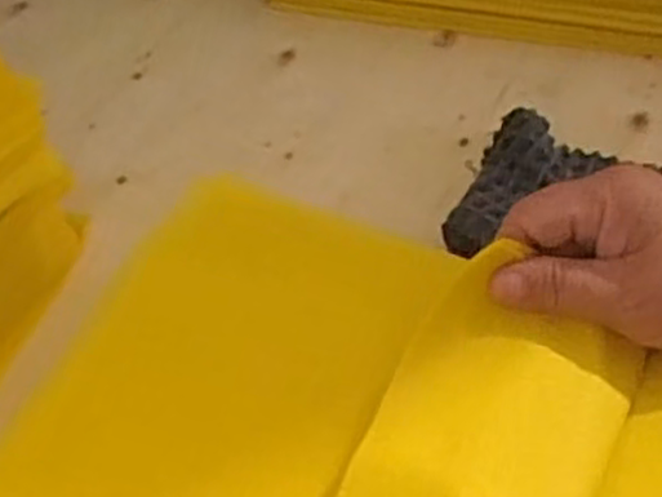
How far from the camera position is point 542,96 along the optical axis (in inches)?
23.74

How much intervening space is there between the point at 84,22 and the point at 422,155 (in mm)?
324

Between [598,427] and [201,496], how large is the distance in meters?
0.14

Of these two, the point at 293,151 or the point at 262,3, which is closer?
the point at 293,151

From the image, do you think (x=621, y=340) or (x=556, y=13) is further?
(x=556, y=13)

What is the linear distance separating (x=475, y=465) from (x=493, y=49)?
0.39 meters

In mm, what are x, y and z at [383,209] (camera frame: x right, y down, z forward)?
(31, -23, 556)

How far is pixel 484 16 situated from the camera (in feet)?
2.14

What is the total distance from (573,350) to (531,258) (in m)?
0.04

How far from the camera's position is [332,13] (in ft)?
2.32

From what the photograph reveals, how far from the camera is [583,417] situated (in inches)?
13.43

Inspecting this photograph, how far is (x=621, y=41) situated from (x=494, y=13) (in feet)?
0.30

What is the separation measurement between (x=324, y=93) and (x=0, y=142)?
21.8 cm

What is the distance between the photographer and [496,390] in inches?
13.67

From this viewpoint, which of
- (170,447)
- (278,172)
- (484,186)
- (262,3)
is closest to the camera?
(170,447)

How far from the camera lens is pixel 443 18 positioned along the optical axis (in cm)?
66.6

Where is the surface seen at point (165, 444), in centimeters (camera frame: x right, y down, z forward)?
(-6.0, 7.2, 37.0)

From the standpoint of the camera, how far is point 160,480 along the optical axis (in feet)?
1.19

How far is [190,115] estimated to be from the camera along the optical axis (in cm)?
65.0

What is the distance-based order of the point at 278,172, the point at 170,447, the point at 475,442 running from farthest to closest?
the point at 278,172 → the point at 170,447 → the point at 475,442

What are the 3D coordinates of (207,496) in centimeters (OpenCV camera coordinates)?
(-4.3, 8.8, 35.6)

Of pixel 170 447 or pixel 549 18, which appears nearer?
pixel 170 447

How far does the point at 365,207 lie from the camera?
560 mm
